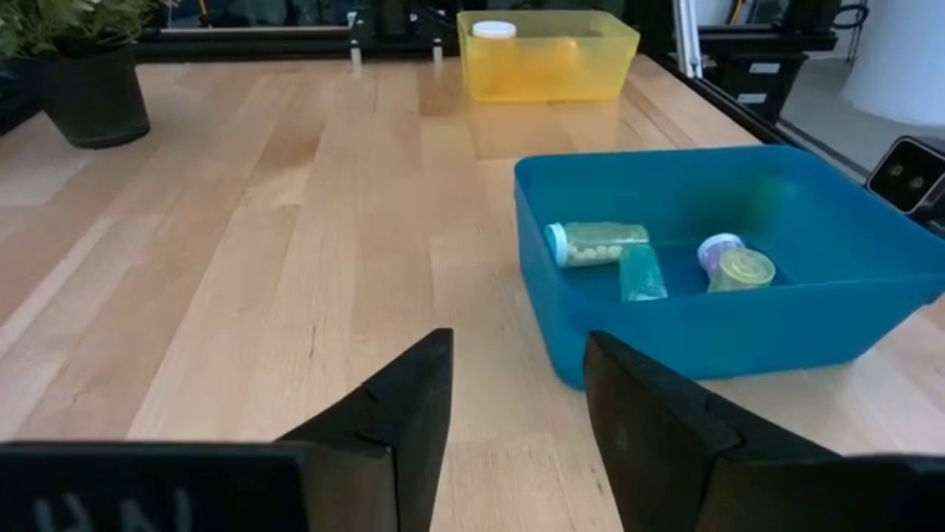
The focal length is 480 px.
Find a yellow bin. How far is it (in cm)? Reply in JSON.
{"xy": [542, 56], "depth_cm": 49.4}
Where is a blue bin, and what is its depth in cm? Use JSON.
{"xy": [858, 259], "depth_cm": 25.2}
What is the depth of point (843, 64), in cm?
288.0
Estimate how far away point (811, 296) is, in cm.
19.7
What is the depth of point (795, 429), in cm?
22.0
